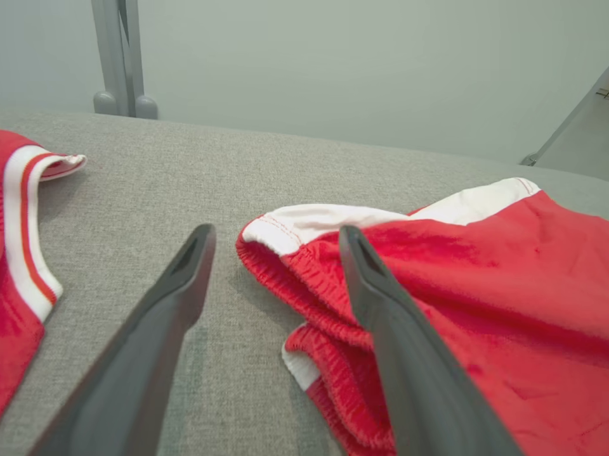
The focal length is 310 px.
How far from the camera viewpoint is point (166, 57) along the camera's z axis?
48.6 cm

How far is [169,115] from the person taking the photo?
1.830 feet

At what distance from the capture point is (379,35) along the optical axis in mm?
539

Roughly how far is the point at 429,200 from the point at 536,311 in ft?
0.440

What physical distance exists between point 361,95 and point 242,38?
0.819ft

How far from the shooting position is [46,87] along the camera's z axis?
1.498ft

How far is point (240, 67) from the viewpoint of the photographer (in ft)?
1.726

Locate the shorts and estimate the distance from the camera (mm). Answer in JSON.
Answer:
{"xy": [497, 304], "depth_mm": 153}

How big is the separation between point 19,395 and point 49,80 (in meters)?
0.562

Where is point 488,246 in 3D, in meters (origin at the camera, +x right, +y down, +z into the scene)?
(0.106, 0.011, 0.192)

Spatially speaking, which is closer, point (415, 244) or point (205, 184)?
point (415, 244)

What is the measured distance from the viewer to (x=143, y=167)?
0.210 m

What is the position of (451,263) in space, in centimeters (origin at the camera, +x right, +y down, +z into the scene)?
(7.9, 1.9, 17.8)

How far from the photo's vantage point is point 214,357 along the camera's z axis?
0.433 feet

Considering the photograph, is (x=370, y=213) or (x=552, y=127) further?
(x=552, y=127)

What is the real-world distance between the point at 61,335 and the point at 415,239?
0.176 meters

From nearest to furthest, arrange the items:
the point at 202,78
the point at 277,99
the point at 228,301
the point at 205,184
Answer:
the point at 228,301
the point at 205,184
the point at 202,78
the point at 277,99

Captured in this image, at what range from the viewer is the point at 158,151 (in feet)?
0.763
